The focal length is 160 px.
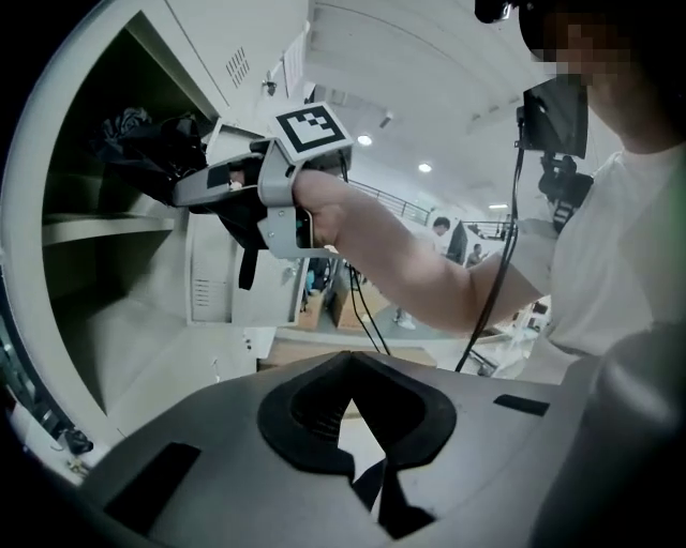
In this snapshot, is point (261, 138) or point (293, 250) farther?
point (261, 138)

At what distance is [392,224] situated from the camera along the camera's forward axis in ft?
0.53

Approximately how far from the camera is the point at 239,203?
140 mm

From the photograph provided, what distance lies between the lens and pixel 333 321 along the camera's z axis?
5.922 feet

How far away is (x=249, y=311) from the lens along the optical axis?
13.05 inches

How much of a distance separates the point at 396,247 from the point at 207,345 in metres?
0.51

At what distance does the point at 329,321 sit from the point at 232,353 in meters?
1.32

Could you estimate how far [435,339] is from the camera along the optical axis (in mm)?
2059

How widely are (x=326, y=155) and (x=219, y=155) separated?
25.6cm

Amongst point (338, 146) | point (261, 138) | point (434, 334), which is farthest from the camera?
point (434, 334)

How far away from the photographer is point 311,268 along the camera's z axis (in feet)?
5.58

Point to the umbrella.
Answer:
(145, 145)

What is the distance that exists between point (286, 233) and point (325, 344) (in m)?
1.54

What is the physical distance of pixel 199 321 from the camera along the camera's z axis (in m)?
0.28

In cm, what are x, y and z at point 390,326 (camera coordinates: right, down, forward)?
(59.6, 71.6, 206.0)

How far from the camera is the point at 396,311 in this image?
94.92 inches

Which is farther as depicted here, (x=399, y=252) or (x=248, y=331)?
(x=248, y=331)

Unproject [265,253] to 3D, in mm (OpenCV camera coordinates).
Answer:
(-173, -44, 325)
